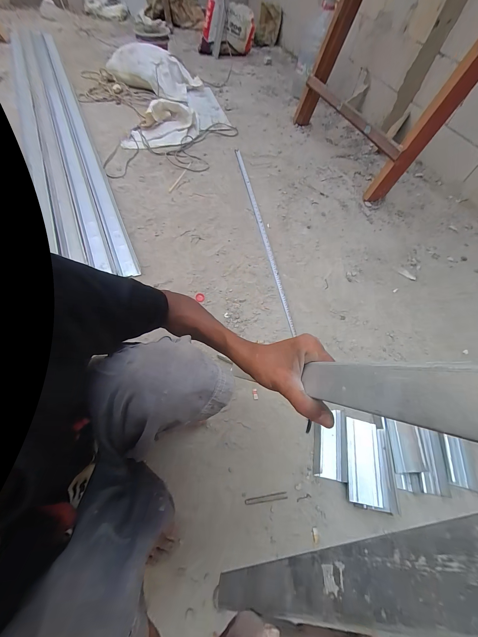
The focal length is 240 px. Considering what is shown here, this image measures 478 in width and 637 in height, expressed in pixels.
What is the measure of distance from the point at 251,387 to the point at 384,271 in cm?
73.7

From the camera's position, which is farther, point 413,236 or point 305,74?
point 305,74

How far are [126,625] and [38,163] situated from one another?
63.53 inches

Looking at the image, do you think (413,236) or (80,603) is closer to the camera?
(80,603)

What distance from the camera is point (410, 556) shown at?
12.3 cm

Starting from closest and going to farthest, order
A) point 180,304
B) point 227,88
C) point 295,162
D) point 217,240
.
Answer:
point 180,304, point 217,240, point 295,162, point 227,88

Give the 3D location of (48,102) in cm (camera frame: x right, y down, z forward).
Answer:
(-114.4, -130.2, 145.6)

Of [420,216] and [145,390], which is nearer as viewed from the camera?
[145,390]

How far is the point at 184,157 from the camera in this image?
1271 millimetres

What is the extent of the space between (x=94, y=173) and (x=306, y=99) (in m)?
1.293

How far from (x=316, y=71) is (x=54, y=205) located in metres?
1.572

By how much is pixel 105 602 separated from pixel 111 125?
1889mm

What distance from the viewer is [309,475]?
62.3 cm

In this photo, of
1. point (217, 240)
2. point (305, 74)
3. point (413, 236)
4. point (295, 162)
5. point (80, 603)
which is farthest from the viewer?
point (305, 74)

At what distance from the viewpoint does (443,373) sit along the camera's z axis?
0.129 meters

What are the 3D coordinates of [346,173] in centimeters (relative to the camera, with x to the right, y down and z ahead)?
(58.6, -79.0, 131.7)

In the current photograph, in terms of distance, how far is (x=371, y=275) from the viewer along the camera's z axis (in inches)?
38.30

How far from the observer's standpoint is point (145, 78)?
1.569 m

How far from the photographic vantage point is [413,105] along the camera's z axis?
1374mm

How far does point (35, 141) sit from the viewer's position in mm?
1194

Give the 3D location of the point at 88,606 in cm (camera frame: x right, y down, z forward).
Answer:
(-12.3, 23.4, 19.7)

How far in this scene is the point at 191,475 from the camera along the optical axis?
609 mm

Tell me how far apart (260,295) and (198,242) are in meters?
0.348
